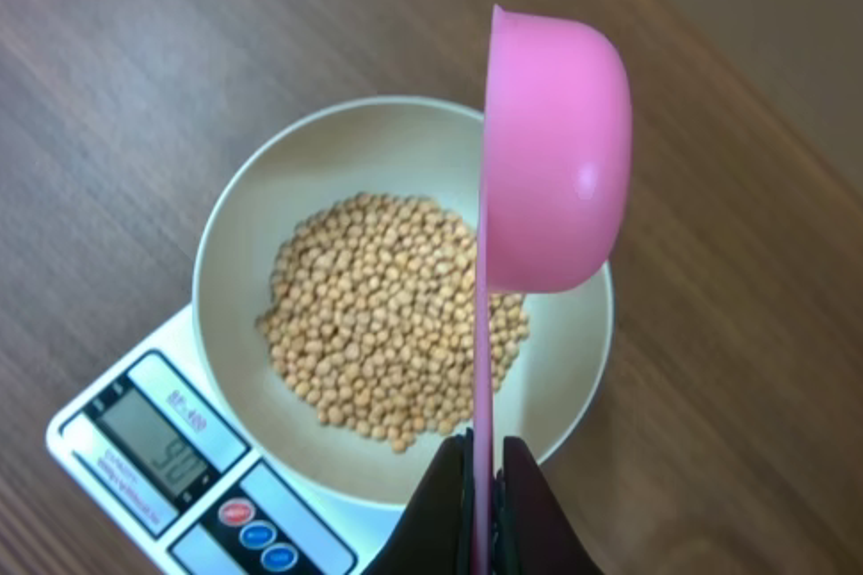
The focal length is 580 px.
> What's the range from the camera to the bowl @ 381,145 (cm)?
27.0
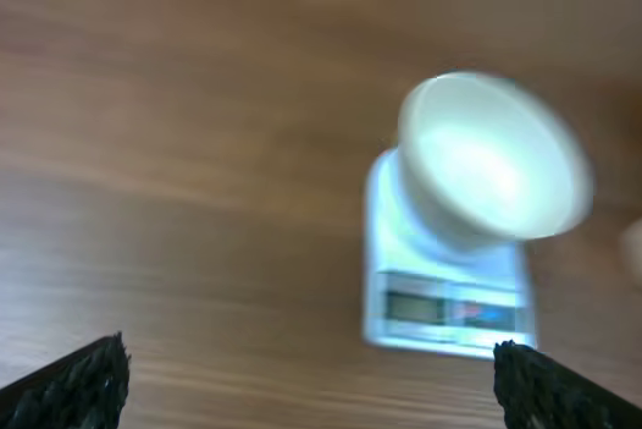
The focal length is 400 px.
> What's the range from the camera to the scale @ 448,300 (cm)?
34.7
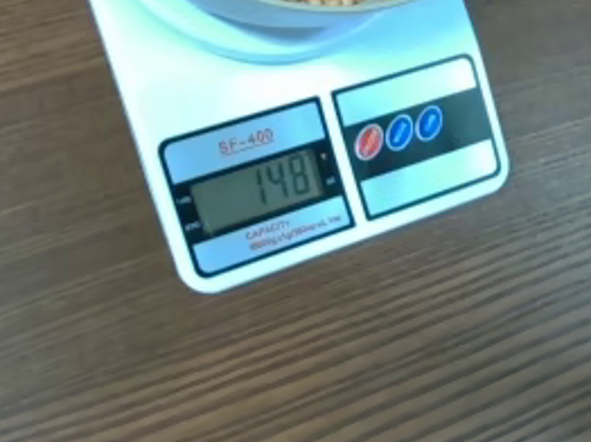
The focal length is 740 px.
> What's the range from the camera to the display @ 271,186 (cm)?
29.2
